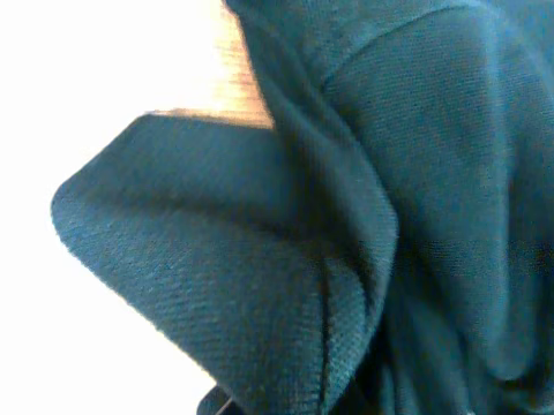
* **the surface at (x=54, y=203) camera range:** 12.1 centimeters
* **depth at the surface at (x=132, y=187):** 12.1 centimeters
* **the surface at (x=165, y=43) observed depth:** 12.7 centimeters
